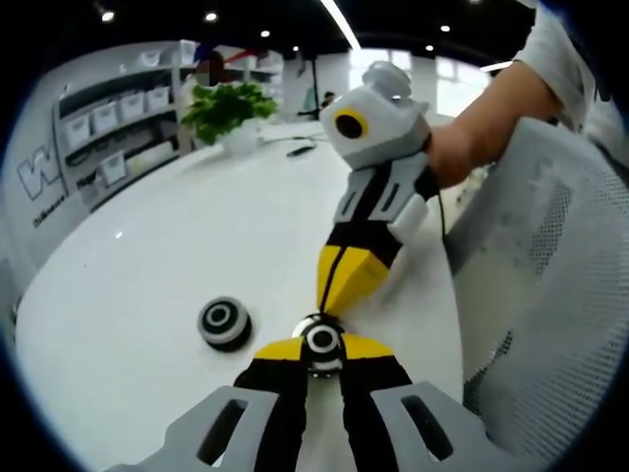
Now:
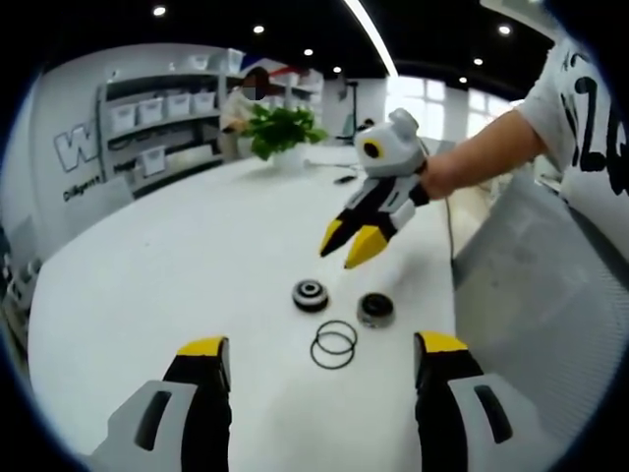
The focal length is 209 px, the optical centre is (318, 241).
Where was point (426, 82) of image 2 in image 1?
[390, 53]
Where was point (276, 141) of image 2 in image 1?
[222, 121]
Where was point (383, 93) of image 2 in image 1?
[346, 67]
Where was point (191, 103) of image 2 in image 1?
[144, 102]
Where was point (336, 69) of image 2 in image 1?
[295, 48]
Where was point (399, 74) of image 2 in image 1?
[362, 47]
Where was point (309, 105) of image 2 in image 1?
[269, 87]
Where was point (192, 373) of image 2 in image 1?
on the gripper
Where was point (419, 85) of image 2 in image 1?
[383, 56]
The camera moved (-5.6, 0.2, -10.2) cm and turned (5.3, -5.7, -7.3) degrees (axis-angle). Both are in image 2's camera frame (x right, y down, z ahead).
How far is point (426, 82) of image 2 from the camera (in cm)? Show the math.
Match in image 1: (390, 53)
Lens distortion: too large to triangulate
Depth ≈ 326.0 cm
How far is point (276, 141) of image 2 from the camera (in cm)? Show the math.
Match in image 1: (222, 121)
Lens distortion: too large to triangulate
Depth ≈ 73.7 cm
